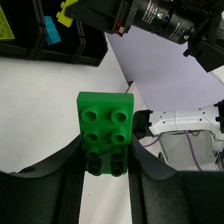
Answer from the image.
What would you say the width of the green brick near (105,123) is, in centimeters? ~3.1 cm
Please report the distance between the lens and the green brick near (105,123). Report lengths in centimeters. ~10.9 cm
